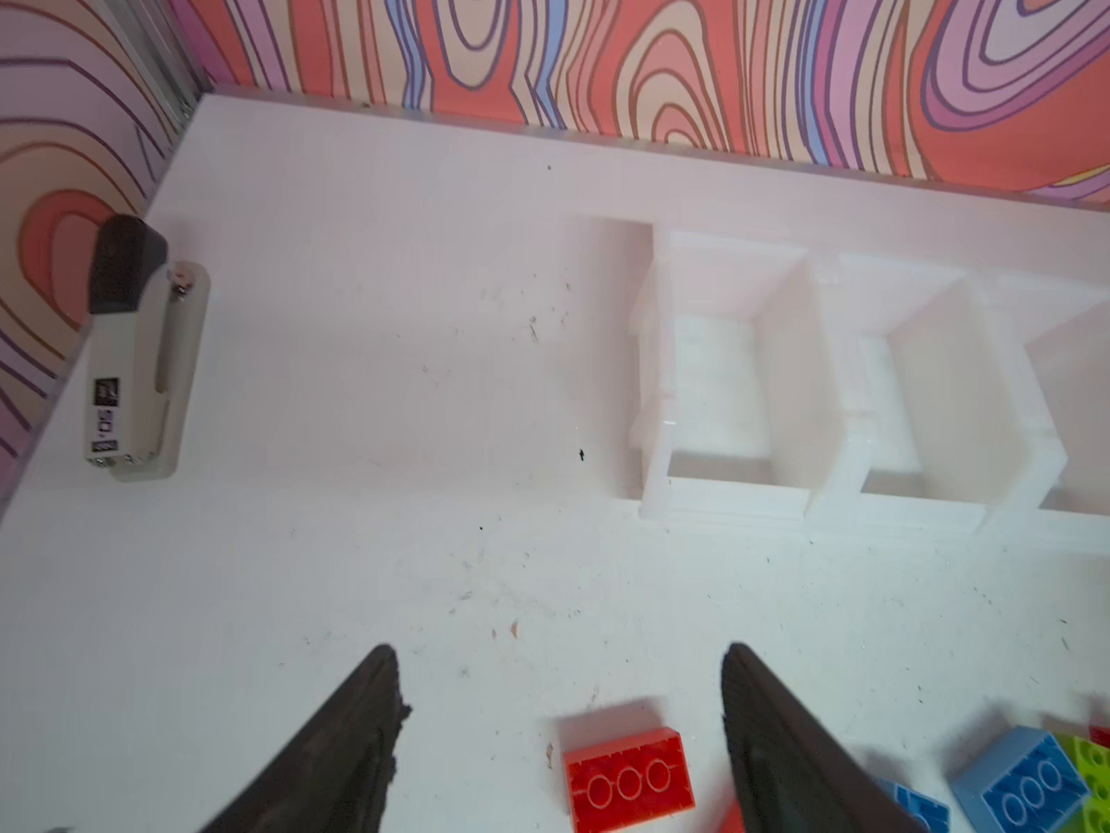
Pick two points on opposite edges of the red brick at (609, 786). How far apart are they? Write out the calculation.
True size ≈ 6.6 cm
Edge pixels: (568, 798), (686, 764)
Size in the image = √((686 - 568)² + (798 - 764)²) = 123 px
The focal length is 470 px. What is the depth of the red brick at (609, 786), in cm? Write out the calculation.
Depth = focal length × true size / size in the image = 470 × 6.6 / 123 = 25.2 cm
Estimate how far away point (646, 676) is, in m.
0.284
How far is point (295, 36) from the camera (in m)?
0.422
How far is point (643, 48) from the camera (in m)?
0.427
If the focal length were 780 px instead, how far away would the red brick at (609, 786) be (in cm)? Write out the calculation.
Depth = focal length × true size / size in the image = 780 × 6.6 / 123 = 41.9 cm
